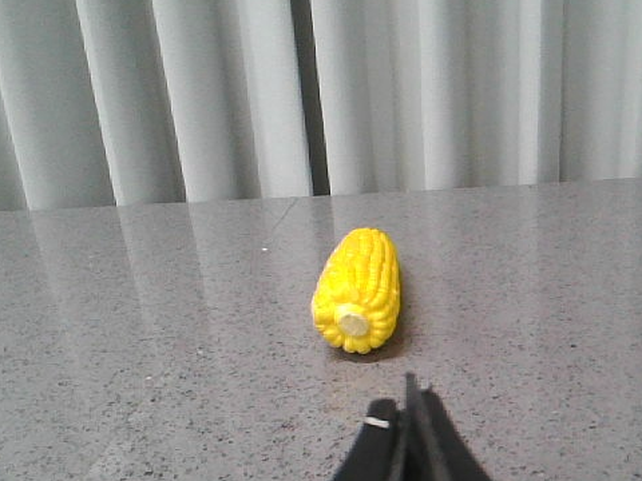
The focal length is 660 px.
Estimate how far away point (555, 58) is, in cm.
71.8
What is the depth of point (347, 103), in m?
0.746
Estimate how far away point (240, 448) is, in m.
0.306
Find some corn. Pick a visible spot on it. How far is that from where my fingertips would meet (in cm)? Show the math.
Where the fingertips would meet: at (412, 446), depth ≈ 11.7 cm
Corn: at (360, 290), depth ≈ 36.9 cm
Forward = object depth - fingertip depth = 36.9 - 11.7 = 25.2 cm
Right of the fingertips ≈ -2.3 cm
Down from the fingertips ≈ -1.8 cm
Straight-line distance = √(forward² + right² + down²) = √(25.2² + (-2.3)² + (-1.8)²) = 25.4 cm
